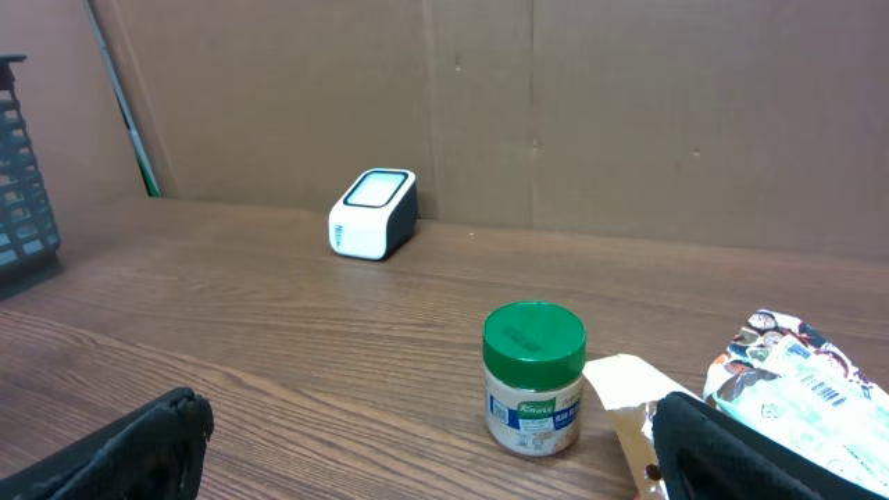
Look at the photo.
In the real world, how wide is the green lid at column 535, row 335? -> 6.0 cm
